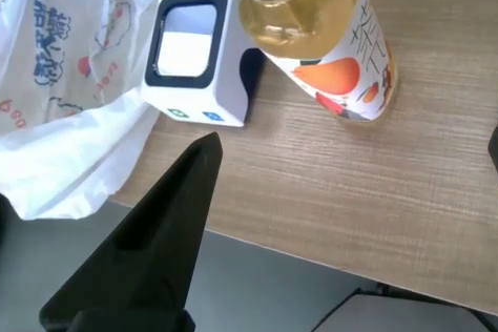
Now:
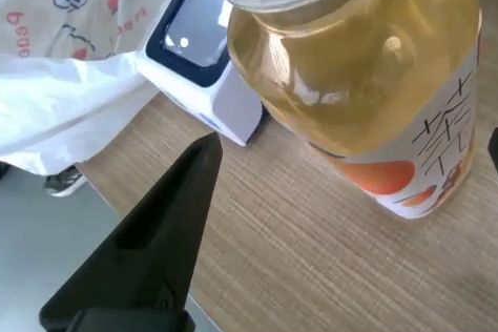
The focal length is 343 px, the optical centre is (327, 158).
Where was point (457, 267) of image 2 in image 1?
[413, 138]
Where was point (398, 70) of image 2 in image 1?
[331, 6]
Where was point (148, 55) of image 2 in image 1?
[148, 84]
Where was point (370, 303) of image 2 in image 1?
[368, 183]
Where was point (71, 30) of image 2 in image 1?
[58, 101]
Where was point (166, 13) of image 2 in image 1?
[150, 50]
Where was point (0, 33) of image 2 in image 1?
[0, 121]
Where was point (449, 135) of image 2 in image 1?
[370, 41]
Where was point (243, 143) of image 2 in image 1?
[241, 124]
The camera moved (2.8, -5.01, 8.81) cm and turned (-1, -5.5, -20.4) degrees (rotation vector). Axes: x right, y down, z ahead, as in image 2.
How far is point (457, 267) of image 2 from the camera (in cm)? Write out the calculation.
In image 1: (413, 138)
Lens distortion: small
Without the rotation = (413, 138) rotated by (1, 5.5, 20.4) degrees = (451, 170)
Parallax in y = 170 − 267 = -97 px
Pixels from centre = 170 − 158 = 12 px
Depth = (focal length × move down − pixels from centre × move ahead) ÷ parallax = (343 × (-5.01) − 12 × 8.81) ÷ (-97) = (-1718.43 − 105.72) ÷ (-97) = -1824.15 ÷ (-97) = 18.8 cm
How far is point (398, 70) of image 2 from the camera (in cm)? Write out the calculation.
In image 1: (331, 6)
Lens distortion: small
Without the rotation = (331, 6) rotated by (1, 5.5, 20.4) degrees = (419, 14)
Parallax in y = 14 − 70 = -56 px
Pixels from centre = 14 − 158 = -144 px
Depth = (focal length × move down − pixels from centre × move ahead) ÷ parallax = (343 × (-5.01) − (-144) × 8.81) ÷ (-56) = (-1718.43 − (-1268.64)) ÷ (-56) = -449.79 ÷ (-56) = 8.0 cm
